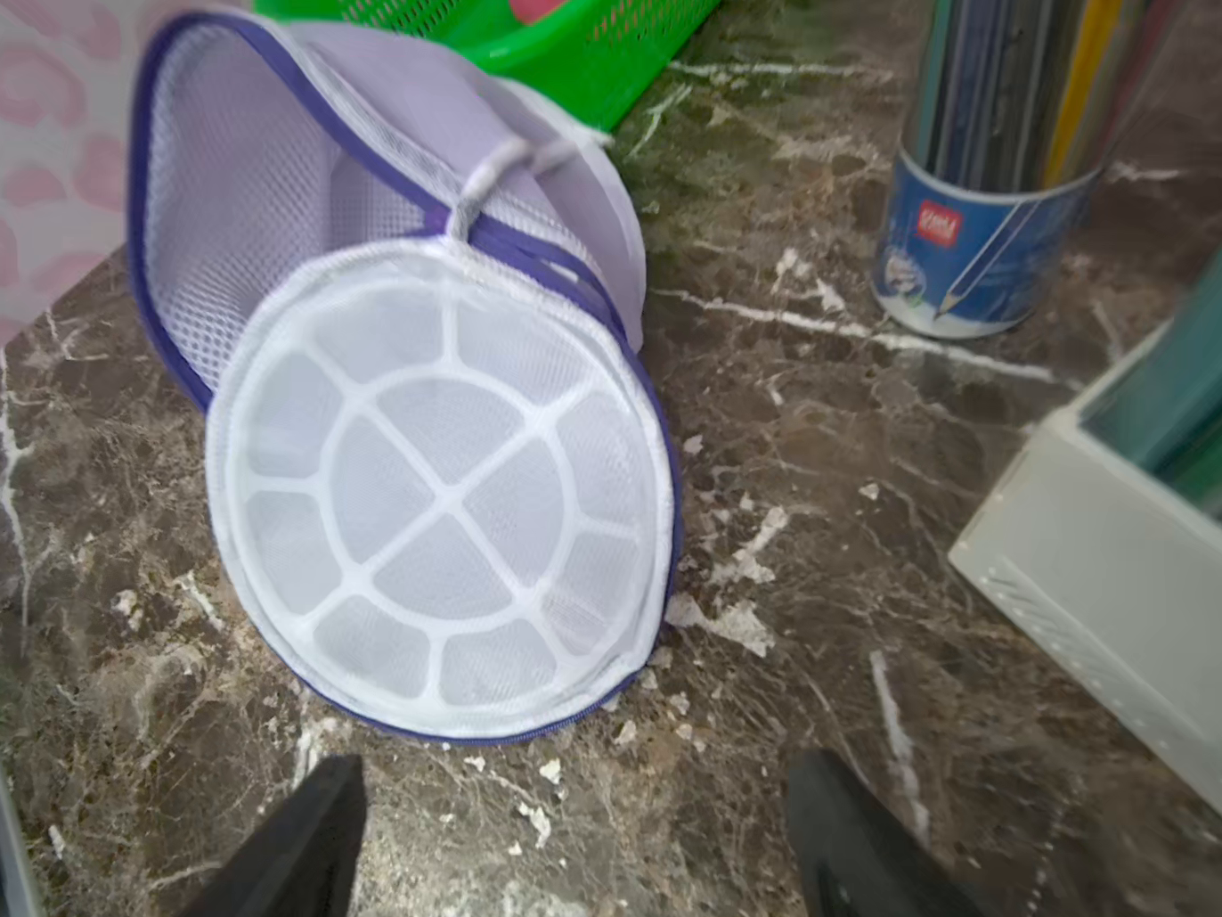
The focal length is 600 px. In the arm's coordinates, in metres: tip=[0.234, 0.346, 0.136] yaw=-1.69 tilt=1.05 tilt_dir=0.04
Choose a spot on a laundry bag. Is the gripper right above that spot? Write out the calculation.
Laundry bag: pixel (388, 263)
Spot straight below the gripper: (676, 825)
Offset right in the picture ≈ -0.061 m
Offset up in the picture ≈ 0.137 m
Picture right, in the arm's axes = (cos(yaw), sin(yaw)) = (cos(-1.69), sin(-1.69)) = (-0.119, -0.993)
Picture up, in the arm's axes = (-sin(yaw), cos(yaw)) = (0.993, -0.119)
Move = offset right * picture right + offset up * picture up = -0.061 * (-0.119, -0.993) + 0.137 * (0.993, -0.119) = (0.143, 0.044) m
Goal = tip + move = (0.234, 0.346) + (0.143, 0.044) = (0.377, 0.390) m
Length of the move = sqrt(0.143^2 + 0.044^2) = 0.150 m
Lined up (within 0.02 m)? 0.150 >= 0.02, so no
